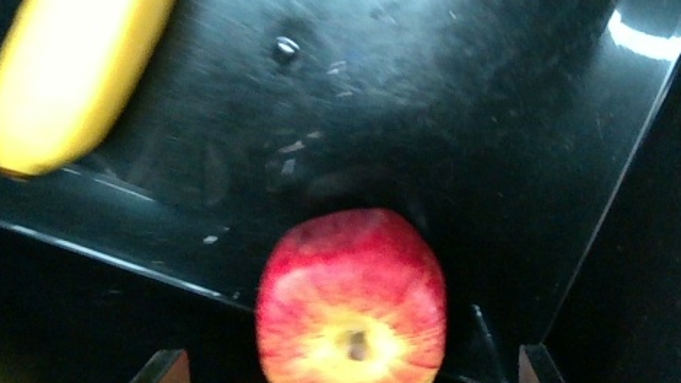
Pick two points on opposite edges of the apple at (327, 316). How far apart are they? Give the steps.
Real size ~ 6.2 cm
Edge pixels: (257, 316), (445, 316)
Apparent size = 445 - 257 = 188 px
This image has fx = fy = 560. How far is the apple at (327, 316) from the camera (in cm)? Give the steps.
Depth = focal length * real size / apparent size = 560 * 6.2 / 188 = 18.5 cm
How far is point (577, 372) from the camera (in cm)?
22.6
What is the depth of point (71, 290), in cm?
21.8
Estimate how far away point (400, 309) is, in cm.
18.0
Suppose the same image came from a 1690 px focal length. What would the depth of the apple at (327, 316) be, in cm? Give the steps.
Depth = focal length * real size / apparent size = 1690 * 6.2 / 188 = 55.7 cm
